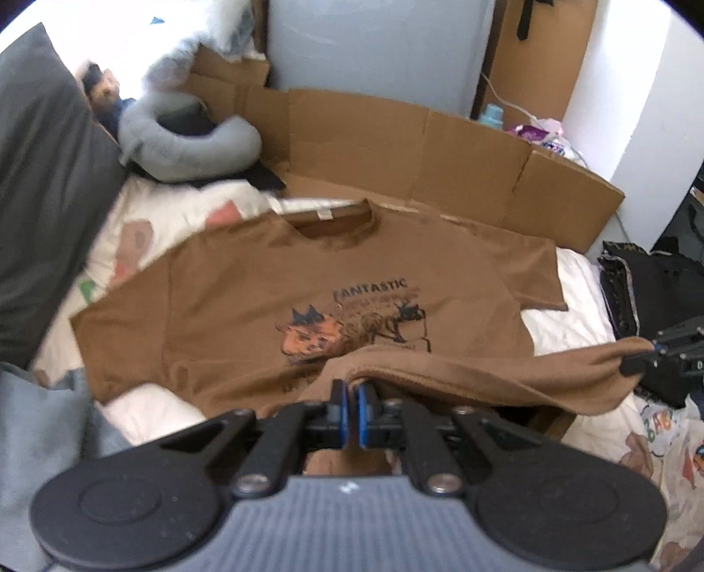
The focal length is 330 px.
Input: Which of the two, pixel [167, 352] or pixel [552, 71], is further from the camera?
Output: pixel [552, 71]
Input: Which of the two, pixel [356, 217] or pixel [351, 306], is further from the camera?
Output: pixel [356, 217]
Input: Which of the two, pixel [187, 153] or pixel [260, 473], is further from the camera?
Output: pixel [187, 153]
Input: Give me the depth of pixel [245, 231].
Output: 49.9 centimeters
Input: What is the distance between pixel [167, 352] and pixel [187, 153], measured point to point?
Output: 36.6 centimeters
